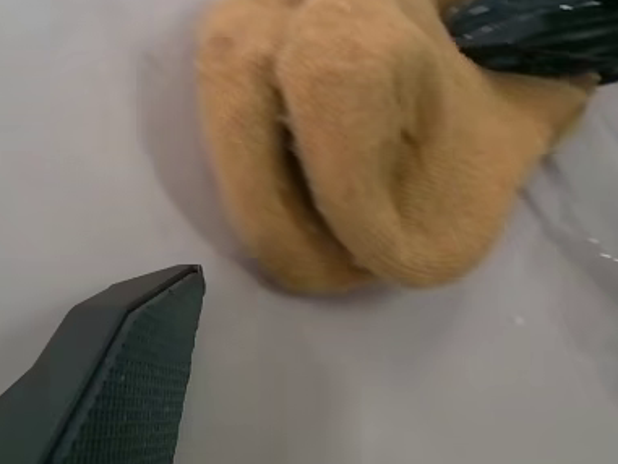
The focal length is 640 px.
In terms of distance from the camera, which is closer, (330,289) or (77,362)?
(77,362)

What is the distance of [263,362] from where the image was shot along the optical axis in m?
0.118

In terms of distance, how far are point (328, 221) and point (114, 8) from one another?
0.198 ft

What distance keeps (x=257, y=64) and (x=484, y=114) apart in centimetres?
8.4

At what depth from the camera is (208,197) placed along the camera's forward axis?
4.88 inches

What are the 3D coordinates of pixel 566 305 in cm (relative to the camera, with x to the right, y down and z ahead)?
(8.5, 2.5, 20.8)

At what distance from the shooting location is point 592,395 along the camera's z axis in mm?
194

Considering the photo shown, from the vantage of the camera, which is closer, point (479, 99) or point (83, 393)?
point (83, 393)

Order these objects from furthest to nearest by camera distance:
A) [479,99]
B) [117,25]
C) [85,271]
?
[479,99] > [117,25] > [85,271]

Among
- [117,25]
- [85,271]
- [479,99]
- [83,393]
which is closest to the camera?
[83,393]

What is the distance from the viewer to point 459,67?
0.615ft

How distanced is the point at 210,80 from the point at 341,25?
28mm

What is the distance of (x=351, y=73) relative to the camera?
117 mm

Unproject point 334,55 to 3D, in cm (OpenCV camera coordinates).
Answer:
(0.5, -3.2, 11.9)

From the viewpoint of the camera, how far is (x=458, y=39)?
0.205m

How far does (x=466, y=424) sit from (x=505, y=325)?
3.9 cm

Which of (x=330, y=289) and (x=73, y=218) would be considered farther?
(x=330, y=289)

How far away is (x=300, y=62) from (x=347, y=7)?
0.020 metres

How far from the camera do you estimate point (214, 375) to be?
111 mm

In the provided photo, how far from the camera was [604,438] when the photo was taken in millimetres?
188

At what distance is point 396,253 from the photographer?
125 millimetres

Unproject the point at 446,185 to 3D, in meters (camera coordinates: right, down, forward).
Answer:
(0.032, -0.011, 0.148)

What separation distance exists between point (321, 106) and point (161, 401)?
0.196 feet
